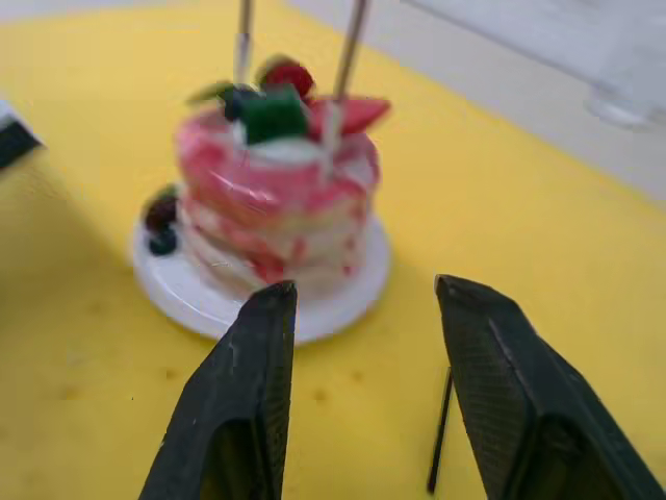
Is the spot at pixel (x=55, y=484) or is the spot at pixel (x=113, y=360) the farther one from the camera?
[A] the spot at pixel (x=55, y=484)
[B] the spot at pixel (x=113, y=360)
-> B
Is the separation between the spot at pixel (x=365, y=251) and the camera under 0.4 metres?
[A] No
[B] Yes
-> B
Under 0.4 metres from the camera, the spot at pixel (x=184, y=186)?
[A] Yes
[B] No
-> A
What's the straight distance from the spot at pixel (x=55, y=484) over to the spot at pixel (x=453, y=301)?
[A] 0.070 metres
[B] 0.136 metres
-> B
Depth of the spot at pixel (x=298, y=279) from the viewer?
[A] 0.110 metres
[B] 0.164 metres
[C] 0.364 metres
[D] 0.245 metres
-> B
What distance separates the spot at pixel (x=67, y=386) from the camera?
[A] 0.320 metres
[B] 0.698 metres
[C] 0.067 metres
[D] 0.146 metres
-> D
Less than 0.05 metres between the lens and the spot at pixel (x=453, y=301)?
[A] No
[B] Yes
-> A
